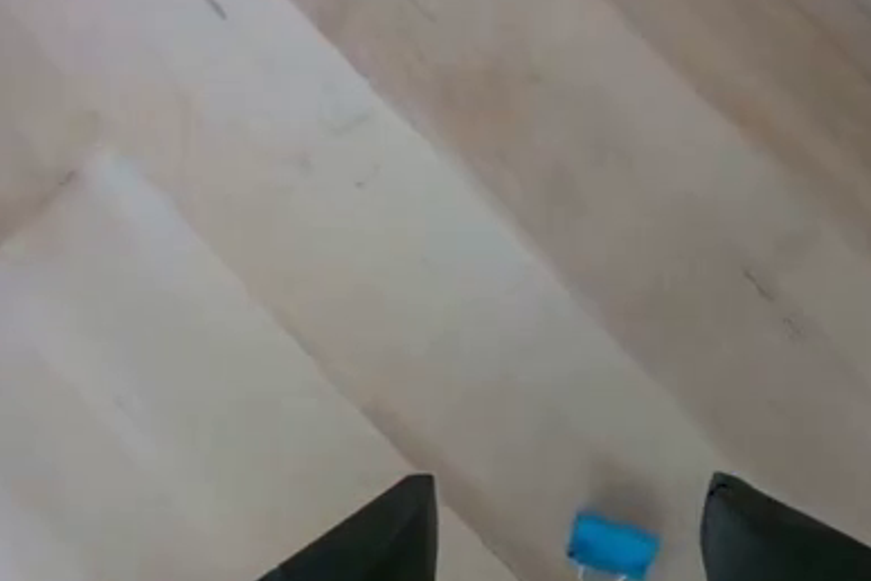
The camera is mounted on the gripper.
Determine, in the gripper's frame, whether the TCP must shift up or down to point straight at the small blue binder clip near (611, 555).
Down
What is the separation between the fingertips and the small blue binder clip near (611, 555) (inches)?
Approximately 1.2in
